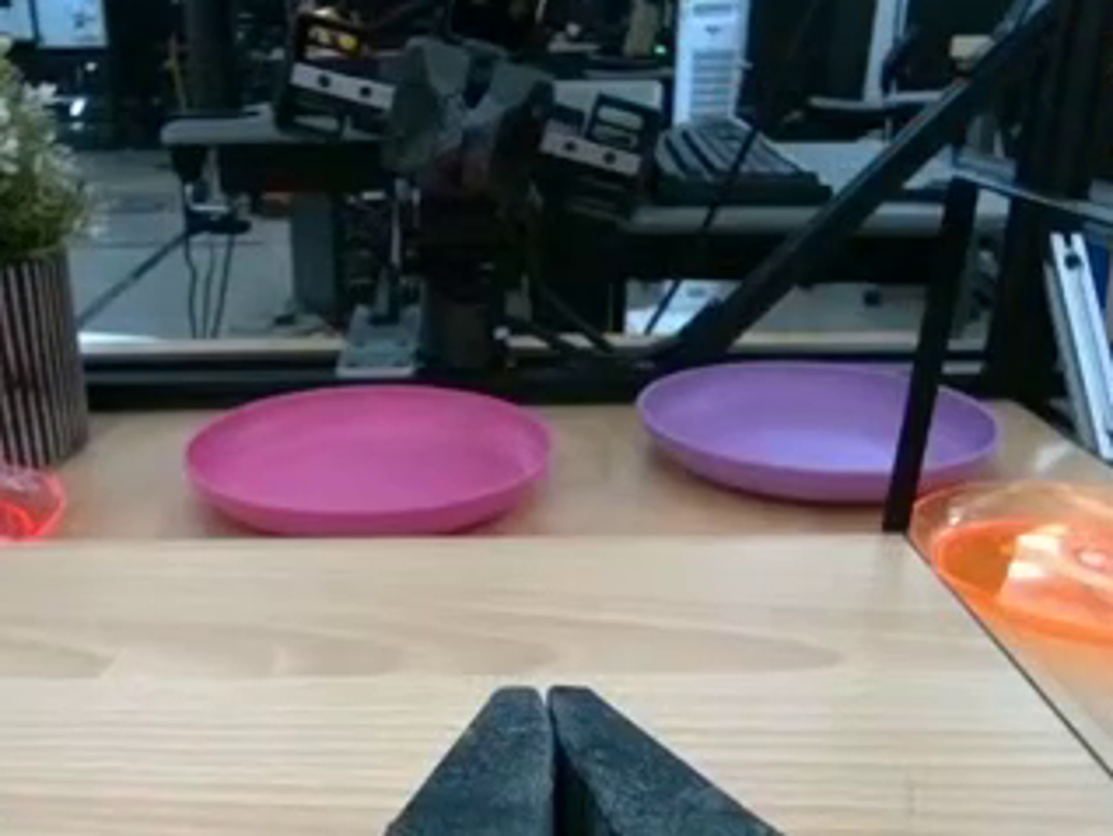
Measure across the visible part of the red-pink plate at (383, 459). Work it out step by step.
Real span ≈ 19.0 cm
Edge pixels: (187, 459), (547, 459)
Span in pixels = 547 - 187 = 360 px
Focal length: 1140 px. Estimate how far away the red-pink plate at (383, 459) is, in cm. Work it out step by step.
Depth = focal length * real span / span in pixels = 1140 * 19.0 / 360 = 60.2 cm
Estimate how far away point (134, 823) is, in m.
0.29
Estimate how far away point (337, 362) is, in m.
0.74
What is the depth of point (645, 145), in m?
0.56
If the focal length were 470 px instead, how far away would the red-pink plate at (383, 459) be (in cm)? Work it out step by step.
Depth = focal length * real span / span in pixels = 470 * 19.0 / 360 = 24.8 cm
